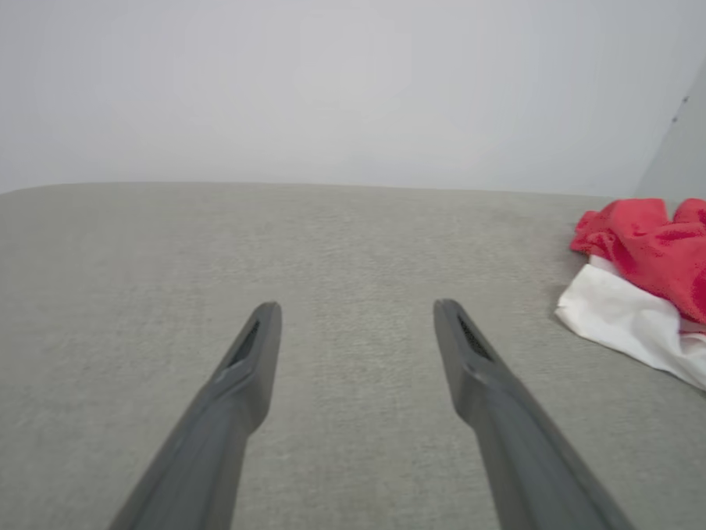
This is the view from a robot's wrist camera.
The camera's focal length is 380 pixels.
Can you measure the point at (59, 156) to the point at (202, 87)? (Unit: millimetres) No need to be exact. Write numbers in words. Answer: two hundred sixteen millimetres
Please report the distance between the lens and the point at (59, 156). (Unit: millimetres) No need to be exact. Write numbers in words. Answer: five hundred five millimetres
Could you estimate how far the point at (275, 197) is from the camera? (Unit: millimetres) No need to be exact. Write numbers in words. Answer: four hundred four millimetres
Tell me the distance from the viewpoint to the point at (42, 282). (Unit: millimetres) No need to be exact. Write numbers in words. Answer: two hundred seventy-eight millimetres
